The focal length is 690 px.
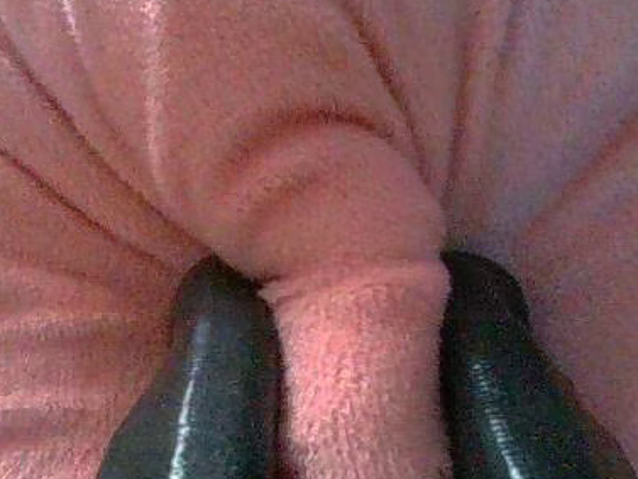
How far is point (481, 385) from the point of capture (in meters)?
0.065

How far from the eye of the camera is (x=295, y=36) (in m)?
0.073

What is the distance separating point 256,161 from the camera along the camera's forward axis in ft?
0.247

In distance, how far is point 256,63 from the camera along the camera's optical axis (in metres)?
0.073

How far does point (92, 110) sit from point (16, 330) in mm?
33

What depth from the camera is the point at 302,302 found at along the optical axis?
71mm

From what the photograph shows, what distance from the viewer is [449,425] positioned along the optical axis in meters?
0.066

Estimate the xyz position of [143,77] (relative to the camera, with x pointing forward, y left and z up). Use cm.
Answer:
(7.9, 2.0, 1.9)

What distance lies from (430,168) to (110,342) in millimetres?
49

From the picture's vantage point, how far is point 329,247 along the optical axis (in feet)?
0.236

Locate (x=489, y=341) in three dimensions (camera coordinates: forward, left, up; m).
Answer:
(0.069, -0.017, -0.010)

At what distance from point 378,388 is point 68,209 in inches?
2.17

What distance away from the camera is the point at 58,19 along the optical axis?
8.5 cm

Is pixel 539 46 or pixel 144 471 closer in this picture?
pixel 144 471

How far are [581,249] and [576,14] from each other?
3.0 cm

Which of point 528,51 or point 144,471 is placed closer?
point 144,471

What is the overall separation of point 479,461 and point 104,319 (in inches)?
2.21

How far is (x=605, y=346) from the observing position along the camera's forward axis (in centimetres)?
8.7

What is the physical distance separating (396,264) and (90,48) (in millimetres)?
45

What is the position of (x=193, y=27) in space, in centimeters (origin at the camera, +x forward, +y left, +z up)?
(7.3, 1.3, 2.2)
